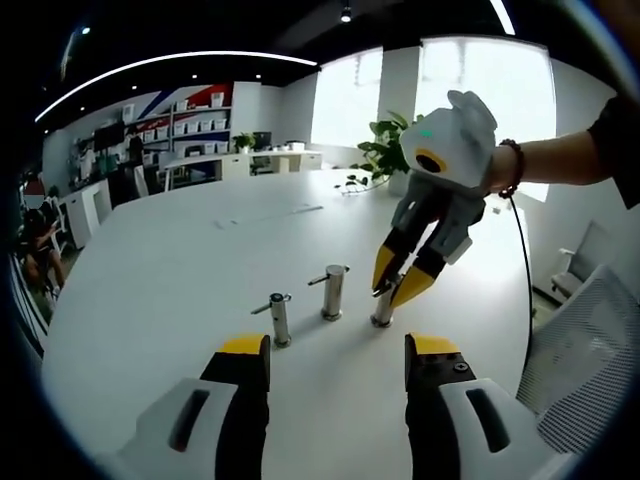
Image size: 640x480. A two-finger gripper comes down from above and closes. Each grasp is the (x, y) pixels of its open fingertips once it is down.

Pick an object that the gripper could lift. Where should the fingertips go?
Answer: [[299, 306], [356, 284]]

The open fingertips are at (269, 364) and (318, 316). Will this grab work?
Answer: No

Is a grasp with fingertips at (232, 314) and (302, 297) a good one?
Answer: No

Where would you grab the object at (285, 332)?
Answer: [[235, 331], [311, 312]]

